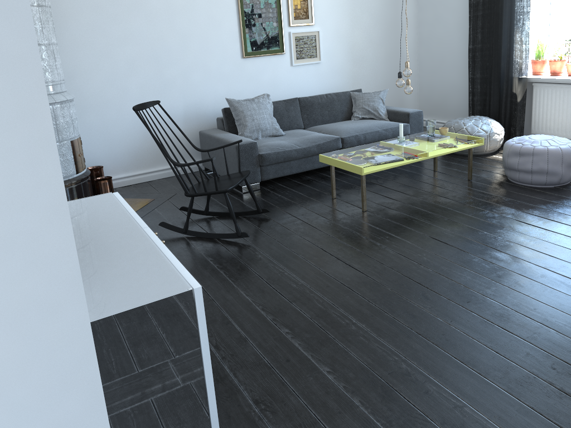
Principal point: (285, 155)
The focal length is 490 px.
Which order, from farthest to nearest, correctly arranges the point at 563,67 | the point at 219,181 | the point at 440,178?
the point at 563,67 > the point at 440,178 > the point at 219,181

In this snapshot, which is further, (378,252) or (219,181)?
(219,181)

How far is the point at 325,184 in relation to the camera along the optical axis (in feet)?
15.7

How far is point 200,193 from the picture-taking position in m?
3.61

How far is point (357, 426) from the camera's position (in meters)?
1.83

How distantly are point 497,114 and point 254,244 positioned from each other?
3.83 m

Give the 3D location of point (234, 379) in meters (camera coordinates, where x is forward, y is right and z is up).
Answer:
(2.14, -0.22, -0.98)

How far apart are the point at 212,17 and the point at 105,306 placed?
540 centimetres

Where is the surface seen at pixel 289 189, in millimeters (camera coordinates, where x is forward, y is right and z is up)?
(4708, 35, -323)

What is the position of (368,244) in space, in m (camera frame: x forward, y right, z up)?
(3.37, 0.57, -0.61)

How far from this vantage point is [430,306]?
2.57 m

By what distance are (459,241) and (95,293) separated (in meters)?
6.94

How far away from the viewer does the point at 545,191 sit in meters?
4.12

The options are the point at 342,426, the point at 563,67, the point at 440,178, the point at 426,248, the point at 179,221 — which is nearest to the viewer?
the point at 342,426

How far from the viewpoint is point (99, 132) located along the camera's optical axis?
5025mm

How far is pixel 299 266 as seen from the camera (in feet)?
10.3

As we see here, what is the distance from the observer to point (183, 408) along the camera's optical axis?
1493 millimetres

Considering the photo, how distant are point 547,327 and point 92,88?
437cm

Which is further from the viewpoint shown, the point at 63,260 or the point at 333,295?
the point at 333,295

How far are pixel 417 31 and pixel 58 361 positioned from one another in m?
6.99

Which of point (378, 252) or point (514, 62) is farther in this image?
point (514, 62)

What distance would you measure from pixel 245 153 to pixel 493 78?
3232 millimetres

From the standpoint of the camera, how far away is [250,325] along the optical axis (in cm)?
252
